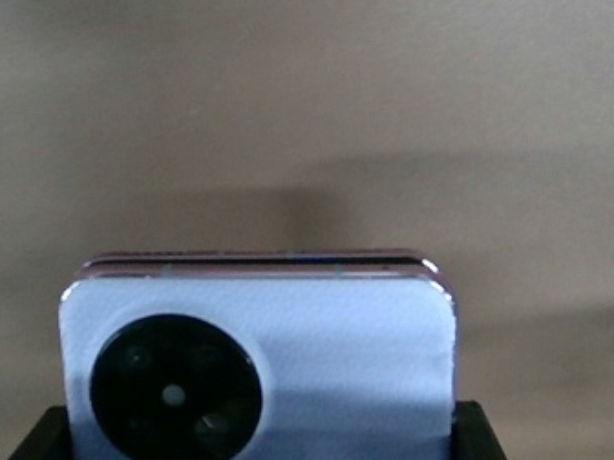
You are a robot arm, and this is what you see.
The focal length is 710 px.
Find out if the point at <558, 59> is farther than 80 millimetres from the camera -> Yes
Camera distance of the phone at <260, 429>? Report lengths in mm. No need to be exact. -> 137
distance camera the point at <106, 156>
Report lengths in mm. No need to be exact. -> 196
Would you say the point at <583, 185> sits under 380 millimetres away from the camera? -> Yes
Of the point at <86, 106> and the point at <8, 413>, which is a longer way from the camera? -> point at <8, 413>
What's the z-distance of the point at <446, 373> from the camera? Report lengths in mm. No need to be exact. -> 132
Tell me the distance between the point at <285, 88> and the phone at <260, 429>. Report lengths in mm. No need to be exact. -> 91
